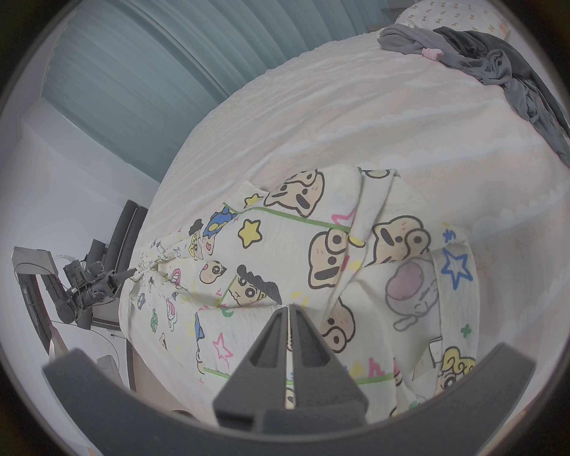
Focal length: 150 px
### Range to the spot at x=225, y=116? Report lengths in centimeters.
I'd estimate 55.6 centimeters.

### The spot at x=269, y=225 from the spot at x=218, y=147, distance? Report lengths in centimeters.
approx 38.1 centimeters

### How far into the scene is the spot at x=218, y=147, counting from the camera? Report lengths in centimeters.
It's roughly 37.3 centimeters from the lens.

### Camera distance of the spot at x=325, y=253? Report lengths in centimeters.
It's 8.8 centimeters away.

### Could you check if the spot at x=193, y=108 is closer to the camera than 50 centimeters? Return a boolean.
false

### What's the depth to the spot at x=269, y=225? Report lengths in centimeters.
It's 11.2 centimeters away.

